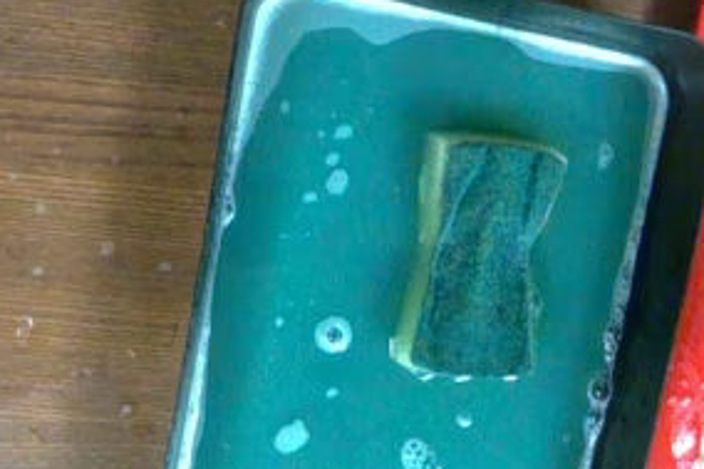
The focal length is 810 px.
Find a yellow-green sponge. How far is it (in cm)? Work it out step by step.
Location: (487, 254)
Edges: (459, 375), (500, 138)
Apparent size = sqrt((500 - 459)**2 + (375 - 138)**2) = 241 px
Real size ~ 9.4 cm
Depth = focal length * real size / apparent size = 810 * 9.4 / 241 = 31.6 cm
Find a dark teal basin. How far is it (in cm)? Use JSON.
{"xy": [675, 259], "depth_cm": 33.0}
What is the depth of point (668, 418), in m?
0.362
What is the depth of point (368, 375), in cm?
32.8
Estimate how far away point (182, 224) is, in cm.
31.6
